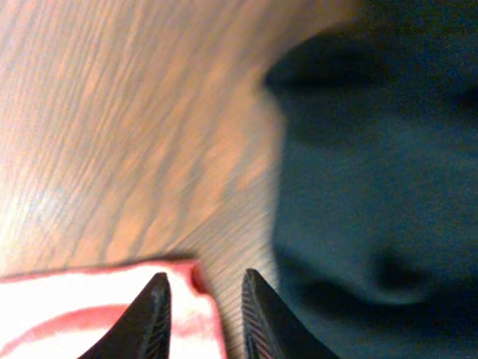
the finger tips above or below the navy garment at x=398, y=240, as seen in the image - below
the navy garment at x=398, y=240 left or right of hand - right
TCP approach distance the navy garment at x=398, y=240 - 0.05 metres
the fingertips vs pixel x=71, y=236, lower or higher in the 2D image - lower
